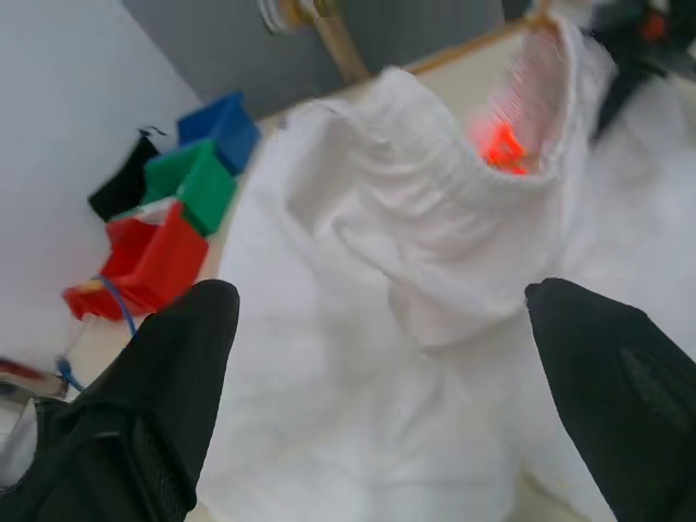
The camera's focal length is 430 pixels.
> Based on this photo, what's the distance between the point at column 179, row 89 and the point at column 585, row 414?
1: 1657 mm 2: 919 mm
2: 919 mm
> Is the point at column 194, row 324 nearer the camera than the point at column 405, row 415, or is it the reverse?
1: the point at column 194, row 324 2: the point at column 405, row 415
1: the point at column 194, row 324
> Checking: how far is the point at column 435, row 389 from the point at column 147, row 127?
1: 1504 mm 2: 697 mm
2: 697 mm
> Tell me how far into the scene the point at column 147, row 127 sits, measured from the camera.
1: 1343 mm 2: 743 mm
2: 743 mm
